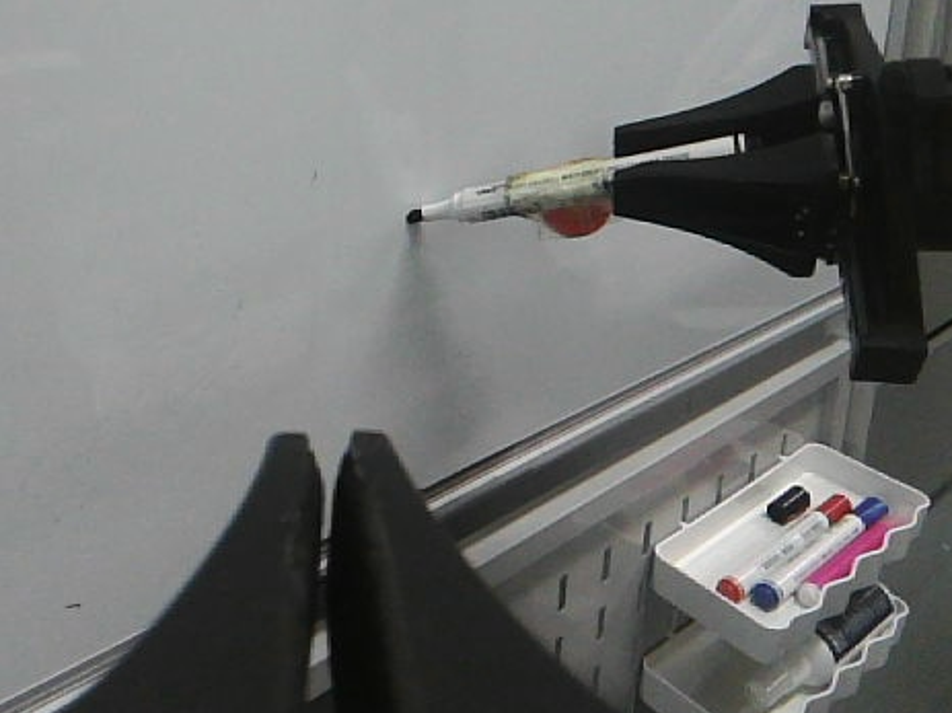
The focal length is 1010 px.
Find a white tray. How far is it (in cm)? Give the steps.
Pixel: (718, 545)
Edges: (745, 487), (841, 608)
Apparent size = √((841 - 745)² + (608 - 487)²) = 154 px
Actual size ≈ 9.9 cm
Depth = focal length × actual size / apparent size = 1010 × 9.9 / 154 = 64.9 cm
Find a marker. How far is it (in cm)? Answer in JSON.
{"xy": [576, 185], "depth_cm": 38.6}
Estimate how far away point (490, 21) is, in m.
0.419
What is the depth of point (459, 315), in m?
0.453
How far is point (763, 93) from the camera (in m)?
0.375
